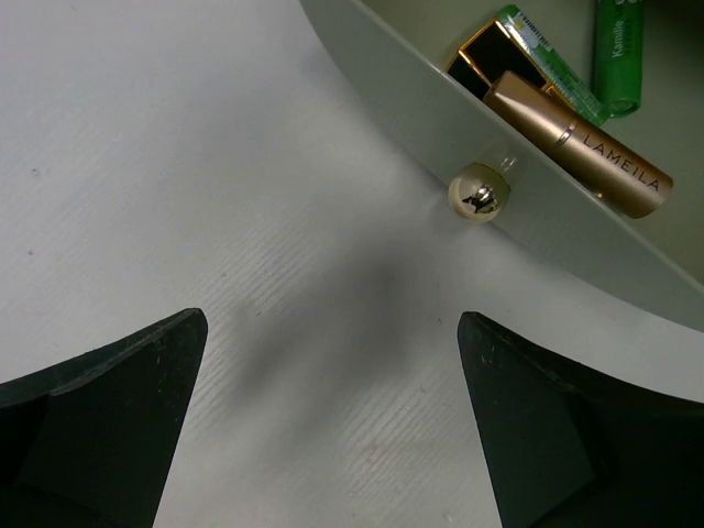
<question>Sideways move to line up with the drawer at x=405, y=94, please. Give it in mm. Positive means right.</question>
<answer>+26</answer>
<question>Sideways move to line up with the gold knob at x=481, y=196, please. Give it in mm. Use signs: + is right.</question>
<answer>+56</answer>
<question>Sideways move to line up with the black-gold lipstick at x=481, y=64, please. Give it in mm. Count right as positive.</question>
<answer>+63</answer>
<question>Sideways move to line up with the gold LAMEILA tube at x=583, y=149, please. Give it in mm. Count right as positive.</question>
<answer>+100</answer>
<question>How far is the black-gold lipstick at x=481, y=64 from where the picture was taken? Give it in mm.</question>
<answer>186</answer>
<question>What distance separates the drawer at x=405, y=94 from the camera? Give it in mm.</question>
<answer>158</answer>
